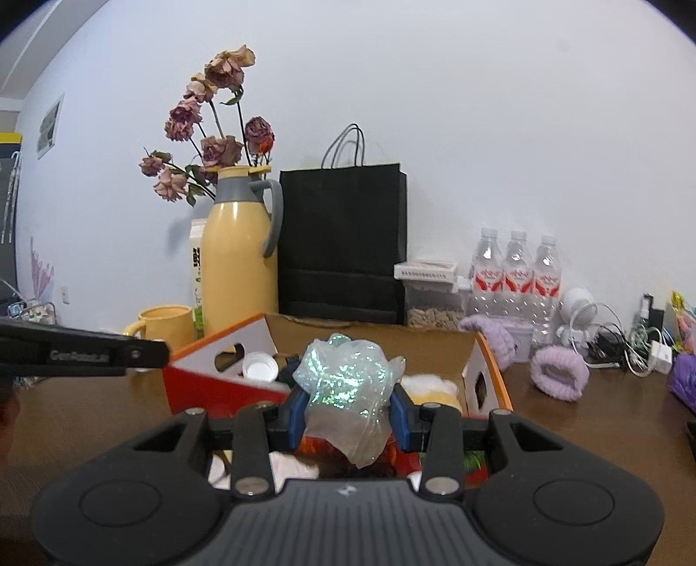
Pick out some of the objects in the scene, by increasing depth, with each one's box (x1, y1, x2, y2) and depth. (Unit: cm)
purple fluffy wristband: [530, 346, 589, 401], 36.2 cm
dried rose: [205, 45, 255, 90], 36.9 cm
yellow mug: [123, 305, 195, 352], 44.5 cm
yellow thermos jug: [201, 166, 283, 335], 47.9 cm
dried rose: [184, 73, 218, 104], 48.3 cm
small white fan: [557, 287, 598, 355], 48.9 cm
dried rose: [244, 116, 275, 155], 49.8 cm
dried rose: [201, 135, 244, 168], 51.3 cm
dried rose: [154, 167, 187, 202], 53.3 cm
clear plastic bottle: [532, 235, 562, 345], 53.4 cm
dried rose: [164, 118, 194, 142], 53.8 cm
clear plastic container: [404, 281, 465, 331], 53.9 cm
clear plastic bottle: [502, 230, 534, 319], 54.6 cm
clear plastic bottle: [468, 228, 503, 315], 56.3 cm
black paper bag: [278, 138, 407, 323], 57.5 cm
dried rose: [140, 156, 164, 177], 59.3 cm

